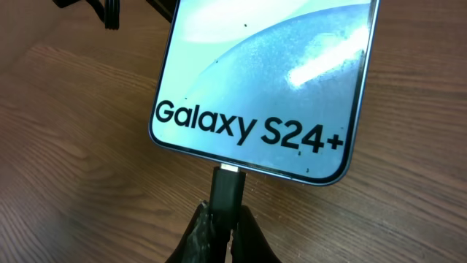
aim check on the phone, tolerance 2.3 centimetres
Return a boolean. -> False
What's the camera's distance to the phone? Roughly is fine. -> 8 centimetres.
